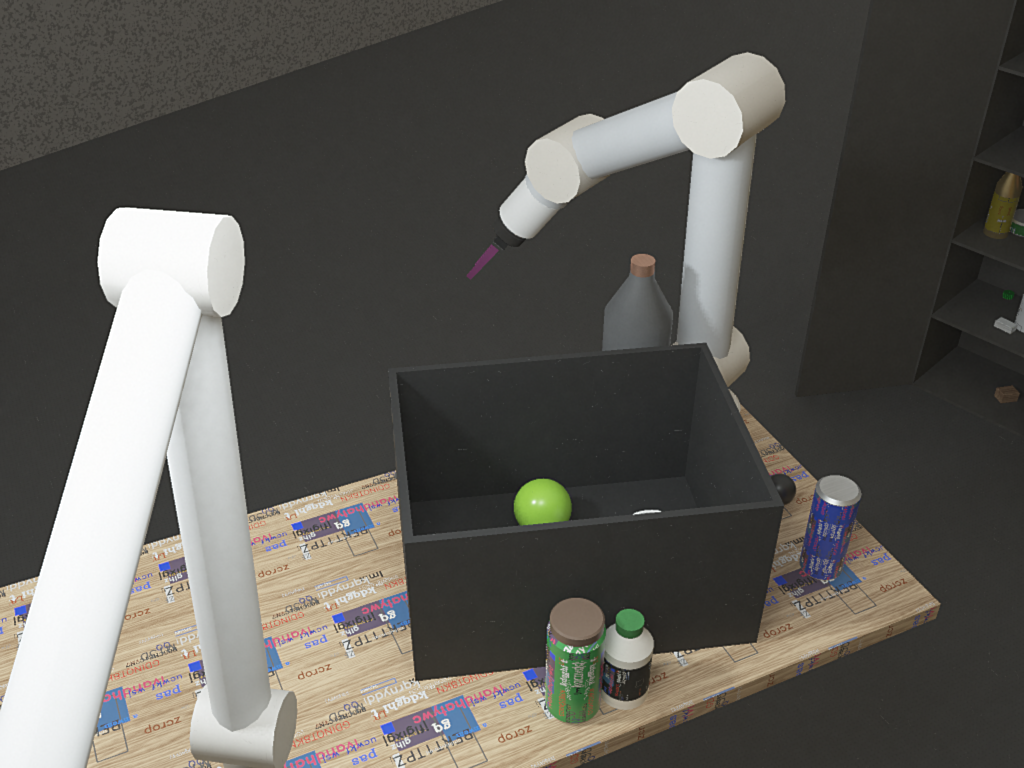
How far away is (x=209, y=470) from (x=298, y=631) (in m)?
0.54

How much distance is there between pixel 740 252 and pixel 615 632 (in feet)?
1.76

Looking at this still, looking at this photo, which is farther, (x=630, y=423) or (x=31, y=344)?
(x=31, y=344)

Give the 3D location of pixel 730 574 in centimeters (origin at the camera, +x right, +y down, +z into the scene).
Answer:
(24.1, 21.0, 126.4)

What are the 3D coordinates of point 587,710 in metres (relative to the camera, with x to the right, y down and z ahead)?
(0.081, 0.352, 1.238)

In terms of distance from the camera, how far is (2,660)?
1.32 meters

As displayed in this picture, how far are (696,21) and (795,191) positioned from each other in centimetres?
159.6

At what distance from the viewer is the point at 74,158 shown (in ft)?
13.18

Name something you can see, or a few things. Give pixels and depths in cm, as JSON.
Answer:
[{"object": "bottle", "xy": [627, 661], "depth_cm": 121.9}, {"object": "can", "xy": [829, 527], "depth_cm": 136.4}]

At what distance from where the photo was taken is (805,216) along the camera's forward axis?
12.146ft

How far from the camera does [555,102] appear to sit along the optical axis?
4404mm

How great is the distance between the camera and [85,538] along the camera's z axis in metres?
0.69

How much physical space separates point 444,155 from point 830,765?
2595 mm

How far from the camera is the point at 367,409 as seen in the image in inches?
114.44

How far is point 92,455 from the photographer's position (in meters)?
0.71

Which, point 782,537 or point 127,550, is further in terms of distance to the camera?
point 782,537

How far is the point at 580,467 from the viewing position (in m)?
1.53

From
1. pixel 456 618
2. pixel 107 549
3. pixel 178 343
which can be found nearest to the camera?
pixel 107 549
